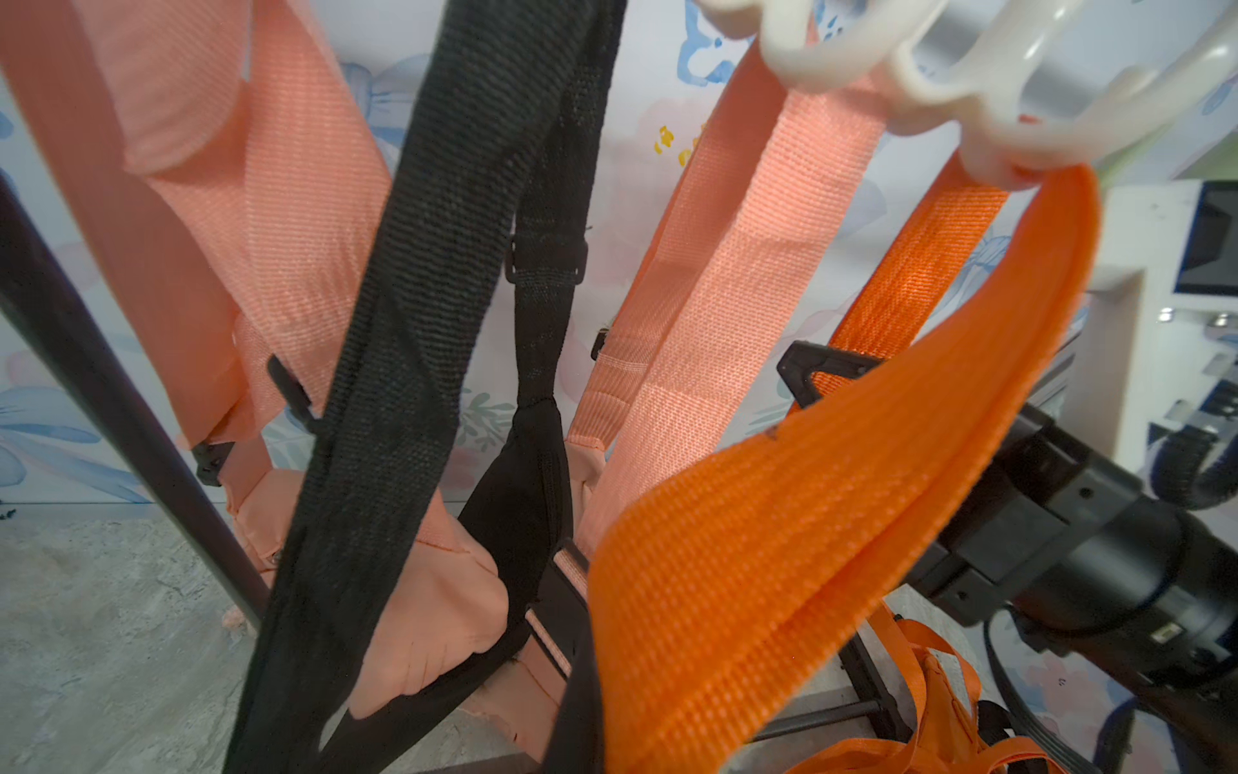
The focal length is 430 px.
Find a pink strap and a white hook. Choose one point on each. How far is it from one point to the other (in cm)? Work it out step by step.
Pink strap: pixel (732, 318), depth ≈ 14.8 cm
White hook: pixel (874, 33), depth ≈ 8.9 cm
Gap across the image ≈ 4.7 cm
Depth gap = 14.8 − 8.9 = 5.9 cm
Distance = √(gap across the image² + depth gap²) = √(4.7² + 5.9²) = 7.5 cm
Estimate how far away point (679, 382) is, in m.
0.17
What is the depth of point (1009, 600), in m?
0.15
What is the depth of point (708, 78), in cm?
27.8
